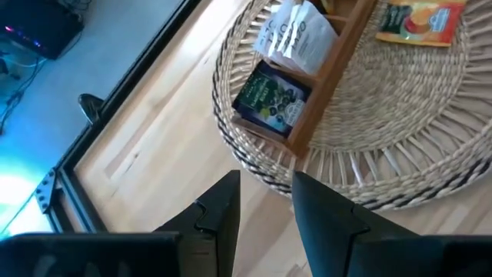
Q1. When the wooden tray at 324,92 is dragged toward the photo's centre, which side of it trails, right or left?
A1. right

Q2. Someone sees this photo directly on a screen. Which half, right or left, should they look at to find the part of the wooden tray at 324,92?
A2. right

